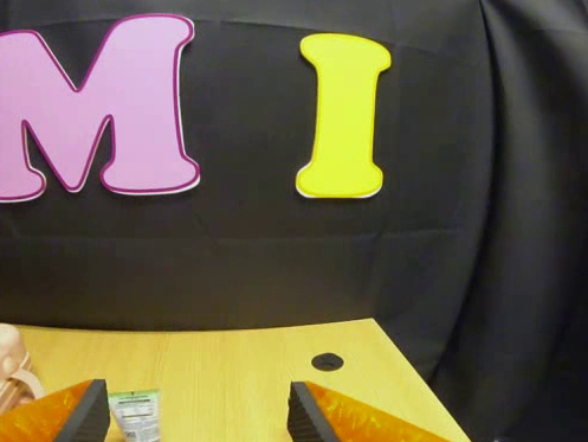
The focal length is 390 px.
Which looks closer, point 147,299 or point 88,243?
point 88,243

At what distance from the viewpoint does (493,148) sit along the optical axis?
0.726m

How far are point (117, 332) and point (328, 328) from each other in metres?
0.421

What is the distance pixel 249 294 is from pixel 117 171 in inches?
13.28

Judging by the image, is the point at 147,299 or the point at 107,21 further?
the point at 147,299

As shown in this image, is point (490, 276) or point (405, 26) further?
point (490, 276)

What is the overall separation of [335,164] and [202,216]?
0.239 meters

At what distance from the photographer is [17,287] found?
0.555 meters

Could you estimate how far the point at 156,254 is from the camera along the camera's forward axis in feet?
1.942

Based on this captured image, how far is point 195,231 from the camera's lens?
1.946 ft

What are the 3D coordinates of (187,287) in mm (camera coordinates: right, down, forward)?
(-184, 134, 637)

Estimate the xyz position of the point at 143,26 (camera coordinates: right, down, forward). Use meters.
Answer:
(-0.202, -0.330, 0.459)

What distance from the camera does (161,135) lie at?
0.516 metres

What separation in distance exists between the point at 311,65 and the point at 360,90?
0.095 metres

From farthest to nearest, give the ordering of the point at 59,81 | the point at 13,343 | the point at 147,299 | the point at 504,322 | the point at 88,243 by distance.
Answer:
the point at 504,322, the point at 147,299, the point at 88,243, the point at 59,81, the point at 13,343

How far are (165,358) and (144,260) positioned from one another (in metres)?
0.203

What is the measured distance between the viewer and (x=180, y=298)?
0.645 metres

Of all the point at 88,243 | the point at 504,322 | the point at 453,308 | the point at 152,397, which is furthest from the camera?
the point at 453,308

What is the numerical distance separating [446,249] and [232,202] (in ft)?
1.531

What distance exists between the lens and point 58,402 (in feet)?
0.335

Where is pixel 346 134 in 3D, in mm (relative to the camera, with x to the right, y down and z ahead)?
(92, -160, 614)

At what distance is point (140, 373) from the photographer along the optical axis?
540 millimetres

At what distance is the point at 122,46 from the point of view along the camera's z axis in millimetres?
457
